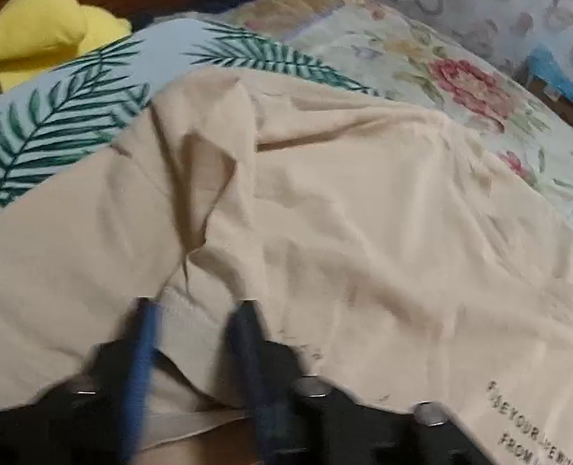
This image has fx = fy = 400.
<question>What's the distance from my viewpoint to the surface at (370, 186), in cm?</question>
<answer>17.9</answer>
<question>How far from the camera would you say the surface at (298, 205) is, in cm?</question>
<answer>16.1</answer>
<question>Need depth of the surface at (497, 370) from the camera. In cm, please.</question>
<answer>13.6</answer>
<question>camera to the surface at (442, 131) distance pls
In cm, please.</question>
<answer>21.5</answer>
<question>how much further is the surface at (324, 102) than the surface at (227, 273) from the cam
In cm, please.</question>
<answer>7.8</answer>
